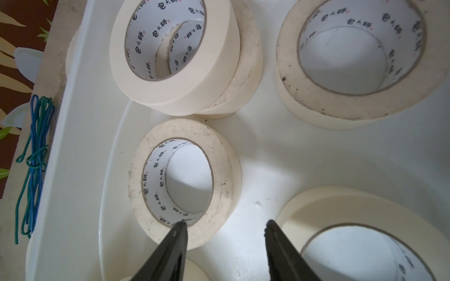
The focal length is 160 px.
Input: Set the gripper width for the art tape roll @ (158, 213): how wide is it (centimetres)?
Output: To fit around the art tape roll @ (158, 213), the fingers should spread 11.6 centimetres.
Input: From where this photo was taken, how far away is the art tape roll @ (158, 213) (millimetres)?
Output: From where the picture was taken, the art tape roll @ (158, 213) is about 163 millimetres away.
